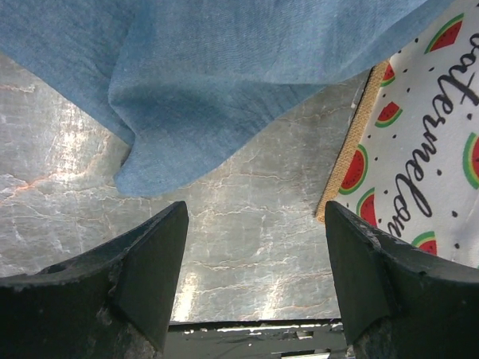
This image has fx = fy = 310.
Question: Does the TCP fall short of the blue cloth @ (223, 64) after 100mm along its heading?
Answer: No.

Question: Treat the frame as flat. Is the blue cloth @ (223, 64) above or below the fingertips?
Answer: Above.

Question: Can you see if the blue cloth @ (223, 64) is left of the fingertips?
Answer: Yes.

